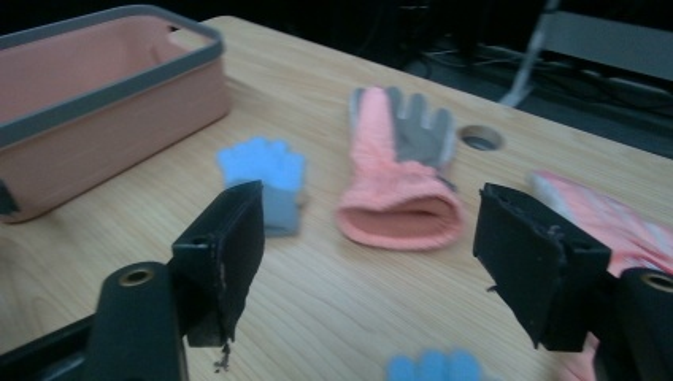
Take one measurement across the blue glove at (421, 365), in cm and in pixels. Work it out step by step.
Real size ~ 5.7 cm
Edge pixels: (388, 365), (480, 365)
Size in the image = 480 - 388 = 92 px
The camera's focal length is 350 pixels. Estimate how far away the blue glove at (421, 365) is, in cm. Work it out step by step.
Distance = focal length * real size / size in the image = 350 * 5.7 / 92 = 21.7 cm
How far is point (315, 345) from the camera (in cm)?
22.5
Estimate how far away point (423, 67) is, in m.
1.834
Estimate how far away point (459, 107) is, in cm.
43.4
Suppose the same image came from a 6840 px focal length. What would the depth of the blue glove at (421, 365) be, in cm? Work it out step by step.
Distance = focal length * real size / size in the image = 6840 * 5.7 / 92 = 423.8 cm
